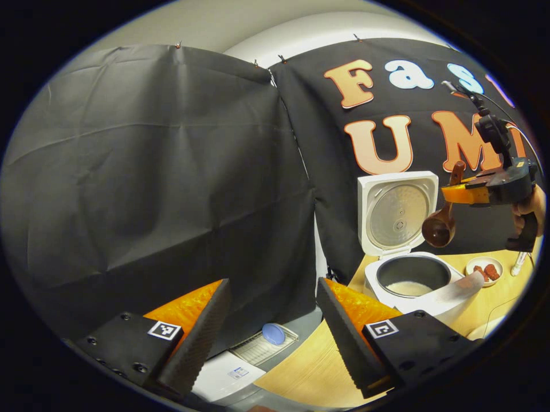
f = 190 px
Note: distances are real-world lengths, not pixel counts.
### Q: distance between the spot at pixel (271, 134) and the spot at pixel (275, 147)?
83 millimeters.

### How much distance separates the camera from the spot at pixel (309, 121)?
918 millimeters.

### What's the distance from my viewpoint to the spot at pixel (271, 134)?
830 millimeters.

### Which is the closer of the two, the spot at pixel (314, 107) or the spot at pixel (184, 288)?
The spot at pixel (184, 288).

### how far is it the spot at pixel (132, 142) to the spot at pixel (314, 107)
919 millimeters.

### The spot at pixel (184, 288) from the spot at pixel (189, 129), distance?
565 millimeters.

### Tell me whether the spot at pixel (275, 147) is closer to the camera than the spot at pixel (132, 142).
No.

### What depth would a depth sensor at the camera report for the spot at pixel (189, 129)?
498 millimeters.

